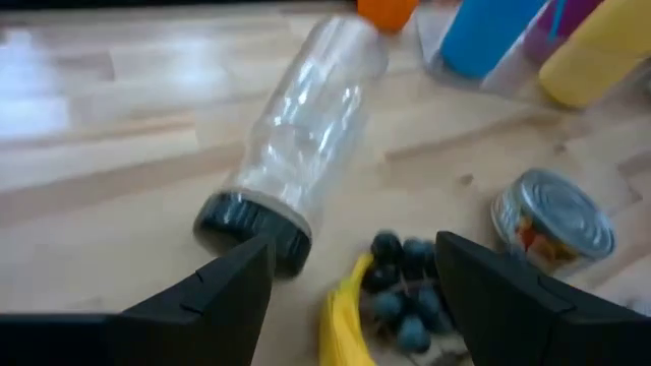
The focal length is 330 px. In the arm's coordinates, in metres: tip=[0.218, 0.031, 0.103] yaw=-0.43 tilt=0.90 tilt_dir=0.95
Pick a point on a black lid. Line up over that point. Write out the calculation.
Black lid: pixel (234, 217)
Going straight down, the gripper lands at: (300, 309)
Error right in the image ≈ -0.045 m
Error up in the image ≈ 0.032 m
Image right, in the arm's axes = (cos(yaw), sin(yaw)) = (cos(-0.43), sin(-0.43)) = (0.909, -0.417)
Image up, in the arm's axes = (-sin(yaw), cos(yaw)) = (0.417, 0.909)
Move = error right * image right + error up * image up = -0.045 * (0.909, -0.417) + 0.032 * (0.417, 0.909) = (-0.028, 0.048) m
New position = tip + move = (0.218, 0.031) + (-0.028, 0.048) = (0.190, 0.079) m
Length of the move = sqrt((-0.028)^2 + 0.048^2) = 0.056 m
Lined up before moving (within 0.02 m)? 0.056 >= 0.02, so no
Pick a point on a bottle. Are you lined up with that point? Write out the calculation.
Bottle: pixel (606, 47)
Going straight down, the gripper lands at: (300, 309)
Error right in the image ≈ 0.296 m
Error up in the image ≈ 0.257 m
Image right, in the arm's axes = (cos(yaw), sin(yaw)) = (cos(-0.43), sin(-0.43)) = (0.909, -0.417)
Image up, in the arm's axes = (-sin(yaw), cos(yaw)) = (0.417, 0.909)
Move = error right * image right + error up * image up = 0.296 * (0.909, -0.417) + 0.257 * (0.417, 0.909) = (0.376, 0.110) m
New position = tip + move = (0.218, 0.031) + (0.376, 0.110) = (0.594, 0.141) m
Length of the move = sqrt(0.376^2 + 0.110^2) = 0.392 m
Lined up (within 0.02 m)? 0.392 >= 0.02, so no
